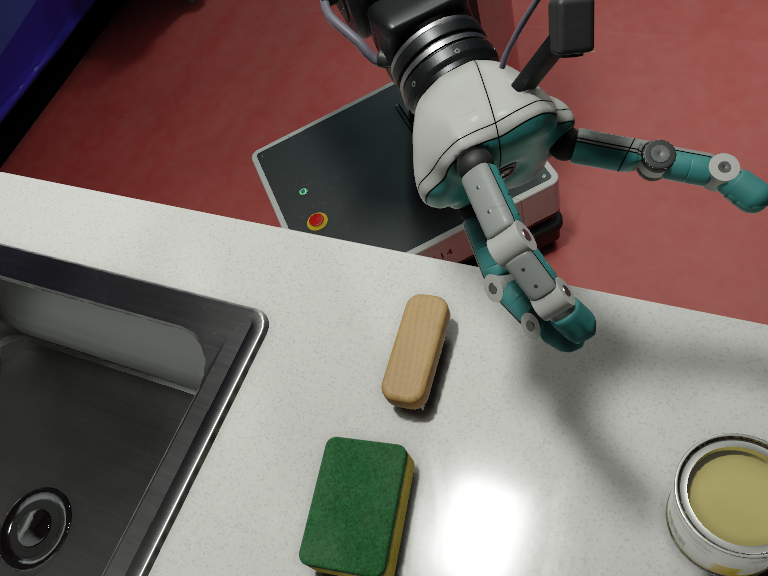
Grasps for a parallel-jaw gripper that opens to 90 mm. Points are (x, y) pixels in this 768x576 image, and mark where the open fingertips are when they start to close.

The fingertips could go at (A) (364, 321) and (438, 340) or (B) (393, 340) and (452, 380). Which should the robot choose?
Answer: B

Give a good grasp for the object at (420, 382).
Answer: [[388, 354], [455, 365]]

